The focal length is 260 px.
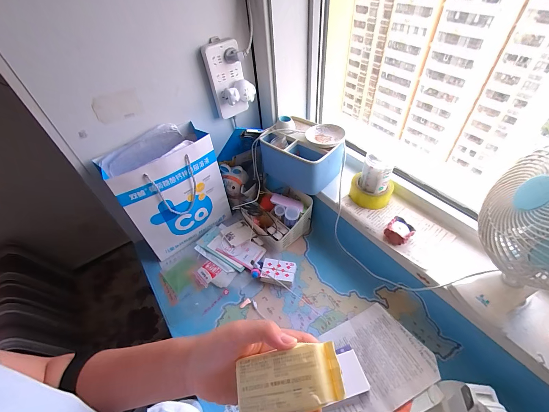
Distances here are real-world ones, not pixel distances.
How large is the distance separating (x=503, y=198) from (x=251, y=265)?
55.8 centimetres

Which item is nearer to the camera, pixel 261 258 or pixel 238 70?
pixel 238 70

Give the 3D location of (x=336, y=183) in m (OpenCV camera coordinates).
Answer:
(0.178, -0.064, 0.755)

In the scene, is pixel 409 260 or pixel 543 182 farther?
pixel 409 260

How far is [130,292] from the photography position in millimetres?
1382

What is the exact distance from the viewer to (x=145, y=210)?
64.6 cm

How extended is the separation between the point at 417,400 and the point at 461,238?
0.343 metres

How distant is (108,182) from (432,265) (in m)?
0.715

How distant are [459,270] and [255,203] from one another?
0.527m

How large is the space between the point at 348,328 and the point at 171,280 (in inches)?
19.08

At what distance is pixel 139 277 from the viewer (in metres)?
1.449

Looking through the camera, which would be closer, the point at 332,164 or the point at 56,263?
the point at 332,164

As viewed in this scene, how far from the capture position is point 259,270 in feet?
2.282

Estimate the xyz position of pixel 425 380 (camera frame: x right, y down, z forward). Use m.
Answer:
(0.295, 0.340, 0.510)

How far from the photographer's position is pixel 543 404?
0.461 meters

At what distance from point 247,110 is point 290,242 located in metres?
0.408

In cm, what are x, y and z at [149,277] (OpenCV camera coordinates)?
(-35.3, 20.1, 73.7)

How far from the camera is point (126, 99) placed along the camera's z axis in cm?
59.0

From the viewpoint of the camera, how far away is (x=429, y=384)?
0.504 m

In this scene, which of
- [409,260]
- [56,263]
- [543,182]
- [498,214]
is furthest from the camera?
[56,263]

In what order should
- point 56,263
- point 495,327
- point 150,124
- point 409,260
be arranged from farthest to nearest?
point 56,263 → point 150,124 → point 409,260 → point 495,327

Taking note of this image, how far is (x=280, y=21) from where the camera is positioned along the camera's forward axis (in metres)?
0.901

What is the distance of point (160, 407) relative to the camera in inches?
15.81
